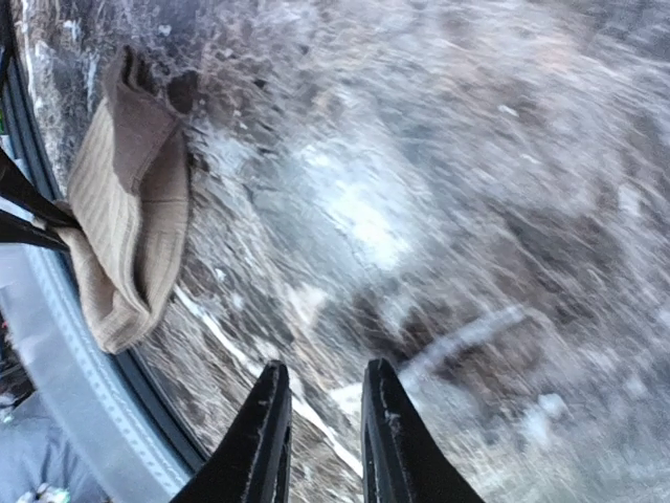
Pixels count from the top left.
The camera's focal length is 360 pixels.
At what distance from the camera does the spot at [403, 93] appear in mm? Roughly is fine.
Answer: 79 mm
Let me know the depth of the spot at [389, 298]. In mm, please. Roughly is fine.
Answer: 96 mm
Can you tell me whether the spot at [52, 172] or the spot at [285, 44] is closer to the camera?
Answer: The spot at [285, 44]
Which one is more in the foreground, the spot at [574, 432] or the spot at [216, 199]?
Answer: The spot at [574, 432]
